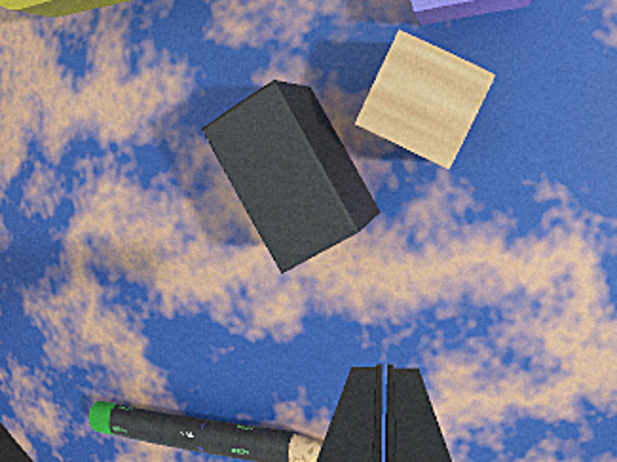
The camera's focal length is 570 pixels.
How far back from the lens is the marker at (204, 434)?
24.7 cm
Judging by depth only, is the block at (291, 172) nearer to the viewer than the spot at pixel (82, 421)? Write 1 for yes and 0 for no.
1
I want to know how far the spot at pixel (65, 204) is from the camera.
26.3 cm
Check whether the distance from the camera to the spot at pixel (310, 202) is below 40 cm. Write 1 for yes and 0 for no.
1
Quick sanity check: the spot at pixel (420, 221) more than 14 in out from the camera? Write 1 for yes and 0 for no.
0
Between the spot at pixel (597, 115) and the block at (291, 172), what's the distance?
11.5 cm
